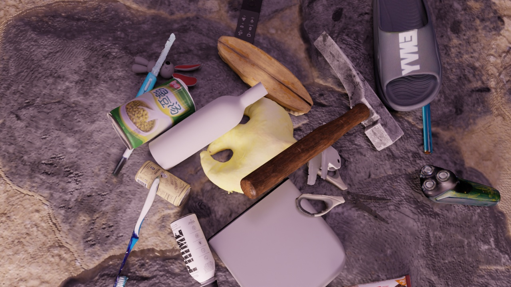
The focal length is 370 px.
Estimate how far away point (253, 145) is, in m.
0.55
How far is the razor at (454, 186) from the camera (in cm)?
59.1
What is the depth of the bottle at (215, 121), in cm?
56.3
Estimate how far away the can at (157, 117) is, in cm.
57.0
